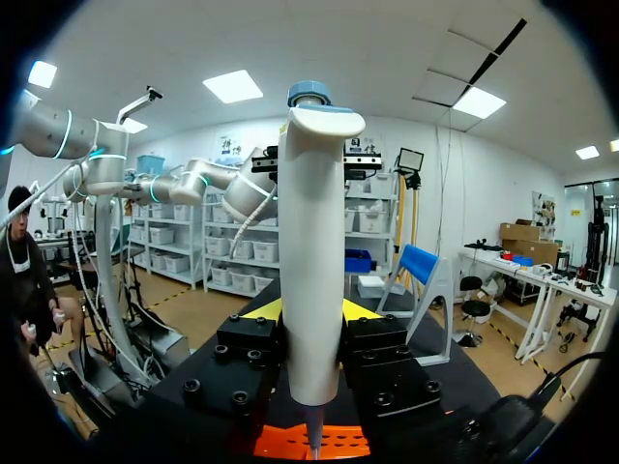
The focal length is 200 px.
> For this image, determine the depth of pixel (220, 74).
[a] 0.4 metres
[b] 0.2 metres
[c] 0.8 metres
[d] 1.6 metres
d
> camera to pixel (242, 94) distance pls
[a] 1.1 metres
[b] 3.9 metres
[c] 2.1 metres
c
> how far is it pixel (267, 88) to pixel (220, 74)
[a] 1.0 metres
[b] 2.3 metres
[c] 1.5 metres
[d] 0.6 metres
d
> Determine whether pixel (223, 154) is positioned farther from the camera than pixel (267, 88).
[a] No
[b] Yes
b
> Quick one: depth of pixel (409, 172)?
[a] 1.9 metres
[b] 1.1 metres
a
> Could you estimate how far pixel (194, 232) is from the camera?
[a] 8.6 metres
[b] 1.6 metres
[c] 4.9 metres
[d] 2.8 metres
d
